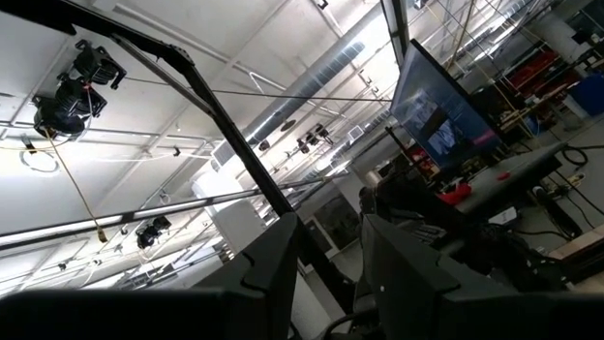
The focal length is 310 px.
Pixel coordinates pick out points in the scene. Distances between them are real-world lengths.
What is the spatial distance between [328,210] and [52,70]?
161.99 inches

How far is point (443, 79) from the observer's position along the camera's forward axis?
98.5cm

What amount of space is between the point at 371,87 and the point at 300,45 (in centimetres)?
203.6

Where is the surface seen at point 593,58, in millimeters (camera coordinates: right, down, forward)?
(4633, -1768, 4995)

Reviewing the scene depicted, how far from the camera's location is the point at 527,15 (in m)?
5.28

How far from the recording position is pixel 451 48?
18.501 ft

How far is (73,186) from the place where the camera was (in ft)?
11.01

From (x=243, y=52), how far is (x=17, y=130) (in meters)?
2.05

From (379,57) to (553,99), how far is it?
300.7 centimetres

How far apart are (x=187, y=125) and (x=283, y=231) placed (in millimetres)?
4058

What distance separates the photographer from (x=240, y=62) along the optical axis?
3.42 meters

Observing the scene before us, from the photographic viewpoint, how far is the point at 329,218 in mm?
5373

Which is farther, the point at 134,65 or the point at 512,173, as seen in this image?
the point at 134,65

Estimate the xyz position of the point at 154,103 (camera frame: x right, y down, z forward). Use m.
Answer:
(-1.496, -0.678, 3.197)

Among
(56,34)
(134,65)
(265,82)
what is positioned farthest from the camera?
(265,82)

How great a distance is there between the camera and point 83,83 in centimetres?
230.3

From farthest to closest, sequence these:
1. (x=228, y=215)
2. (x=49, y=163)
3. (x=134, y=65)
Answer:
(x=228, y=215) → (x=49, y=163) → (x=134, y=65)

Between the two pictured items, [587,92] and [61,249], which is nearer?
[61,249]

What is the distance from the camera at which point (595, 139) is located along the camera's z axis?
440.6 cm

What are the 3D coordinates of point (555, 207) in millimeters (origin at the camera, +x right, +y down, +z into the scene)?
(1225, 182, 1511)

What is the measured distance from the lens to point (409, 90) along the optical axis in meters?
1.25

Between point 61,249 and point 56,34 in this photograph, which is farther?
point 61,249

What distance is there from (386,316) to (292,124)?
15.668ft
